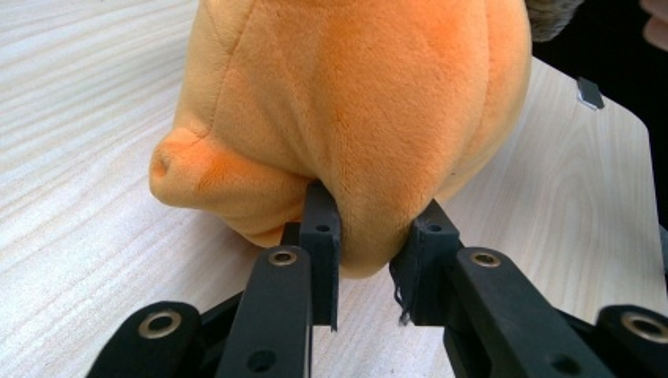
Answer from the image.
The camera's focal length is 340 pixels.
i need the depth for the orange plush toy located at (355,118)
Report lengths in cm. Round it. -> Around 7cm
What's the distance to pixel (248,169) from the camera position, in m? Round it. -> Around 0.09m
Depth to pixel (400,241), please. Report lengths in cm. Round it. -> Around 9cm
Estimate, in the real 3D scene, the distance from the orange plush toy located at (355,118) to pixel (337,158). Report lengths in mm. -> Around 10mm
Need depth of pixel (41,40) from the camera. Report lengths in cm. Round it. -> Around 18cm
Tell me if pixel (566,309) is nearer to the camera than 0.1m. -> No
